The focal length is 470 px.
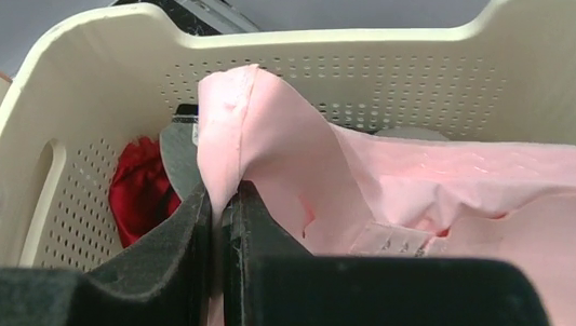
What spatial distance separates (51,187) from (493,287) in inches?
12.49

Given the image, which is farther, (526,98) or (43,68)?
(526,98)

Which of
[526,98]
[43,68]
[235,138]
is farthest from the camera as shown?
[526,98]

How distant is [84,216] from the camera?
337mm

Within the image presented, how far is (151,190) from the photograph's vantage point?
386 mm

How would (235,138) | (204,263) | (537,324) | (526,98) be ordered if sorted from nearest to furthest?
(537,324)
(204,263)
(235,138)
(526,98)

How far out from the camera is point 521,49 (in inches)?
11.62

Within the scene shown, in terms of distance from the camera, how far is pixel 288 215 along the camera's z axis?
16.5 centimetres

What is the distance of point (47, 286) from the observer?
0.104 feet

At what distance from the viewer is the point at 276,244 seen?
0.301 ft

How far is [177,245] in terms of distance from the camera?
89mm

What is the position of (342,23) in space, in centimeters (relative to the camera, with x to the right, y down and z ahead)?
(5.1, -13.5, 45.2)

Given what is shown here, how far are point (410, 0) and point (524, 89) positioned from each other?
111 mm

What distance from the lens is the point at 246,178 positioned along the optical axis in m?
0.14

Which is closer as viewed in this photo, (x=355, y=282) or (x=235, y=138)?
(x=355, y=282)

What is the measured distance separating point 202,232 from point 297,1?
0.42 m

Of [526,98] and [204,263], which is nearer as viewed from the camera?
[204,263]

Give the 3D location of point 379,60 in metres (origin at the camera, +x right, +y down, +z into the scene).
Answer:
(0.061, -0.069, 0.318)

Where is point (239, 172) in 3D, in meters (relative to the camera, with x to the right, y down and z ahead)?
(-0.015, 0.003, 0.138)

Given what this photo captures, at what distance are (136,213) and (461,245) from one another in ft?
0.88

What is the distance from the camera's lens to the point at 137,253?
8.5cm

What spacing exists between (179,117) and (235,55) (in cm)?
7.6

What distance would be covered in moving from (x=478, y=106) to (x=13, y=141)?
31.0cm
